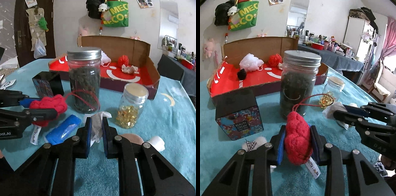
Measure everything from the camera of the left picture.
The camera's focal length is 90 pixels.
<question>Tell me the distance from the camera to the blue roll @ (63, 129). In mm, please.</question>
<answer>Roughly 145 millimetres</answer>
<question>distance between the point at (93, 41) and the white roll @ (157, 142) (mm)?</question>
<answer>Roughly 494 millimetres</answer>
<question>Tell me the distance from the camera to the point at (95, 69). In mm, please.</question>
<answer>Roughly 145 millimetres</answer>
